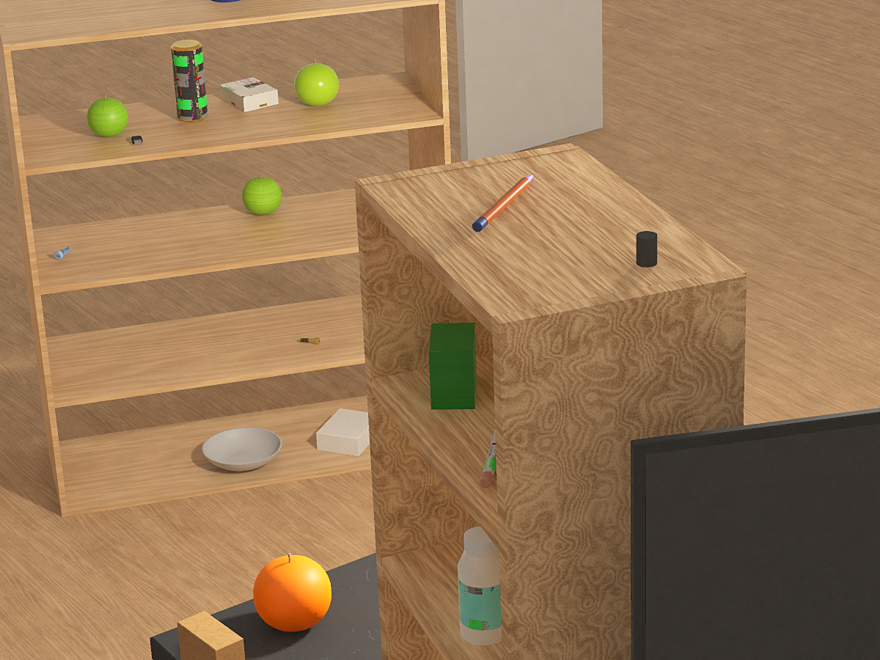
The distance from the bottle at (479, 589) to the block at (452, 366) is 0.19 m.
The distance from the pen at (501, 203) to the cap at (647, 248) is 0.17 m.
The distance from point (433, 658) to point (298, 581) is 0.22 m.
